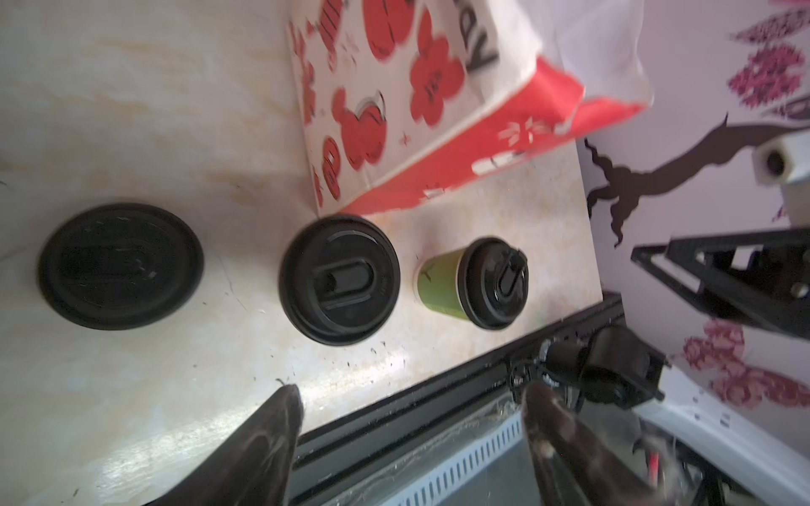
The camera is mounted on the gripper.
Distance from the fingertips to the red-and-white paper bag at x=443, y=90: 5.0 inches.
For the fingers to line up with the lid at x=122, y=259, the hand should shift 8.0 inches to the left.
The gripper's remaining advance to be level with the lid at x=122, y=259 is 4.6 inches.
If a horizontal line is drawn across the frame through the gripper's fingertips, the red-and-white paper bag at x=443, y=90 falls above it.
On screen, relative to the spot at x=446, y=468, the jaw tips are higher.
